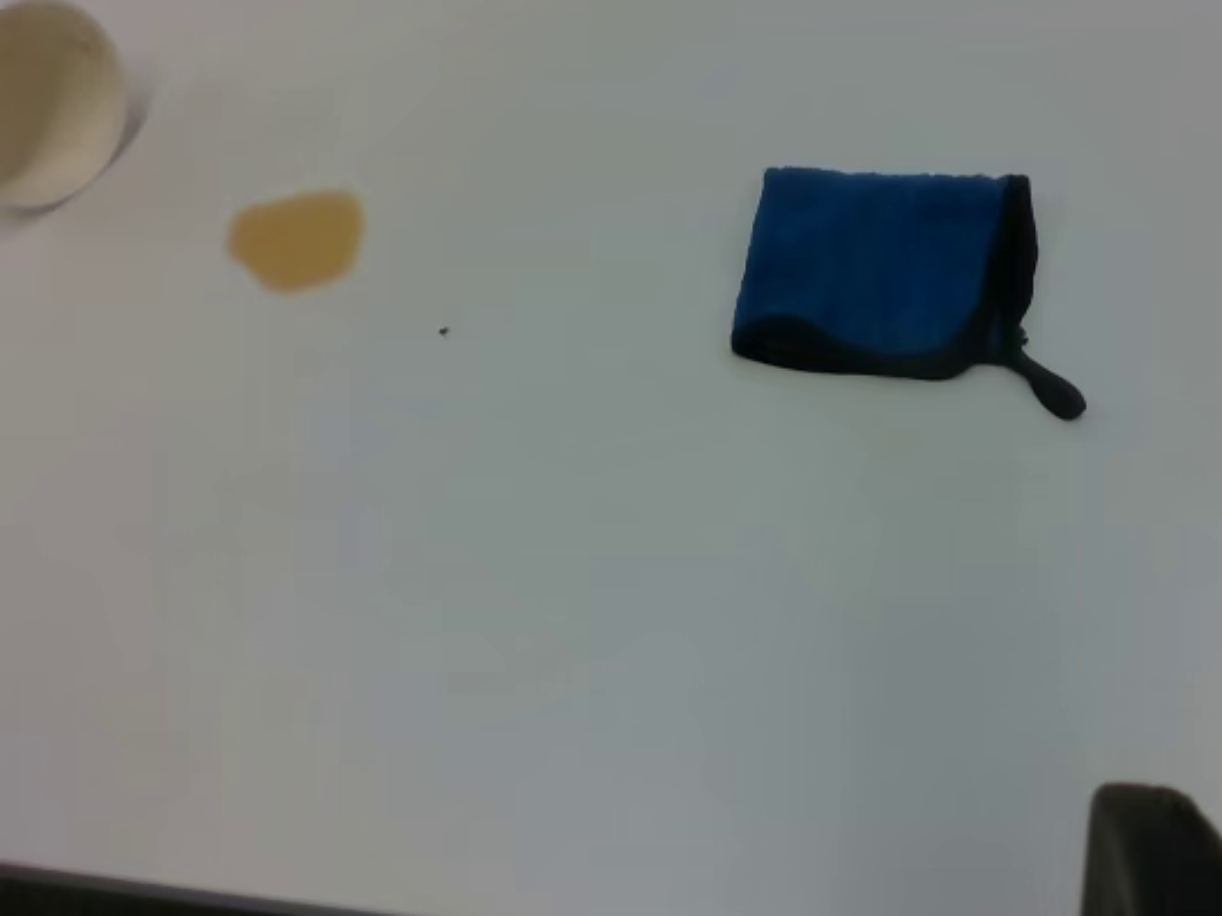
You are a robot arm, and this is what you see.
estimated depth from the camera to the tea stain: 62.4 cm
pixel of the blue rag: (887,275)
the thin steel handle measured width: thin steel handle not found
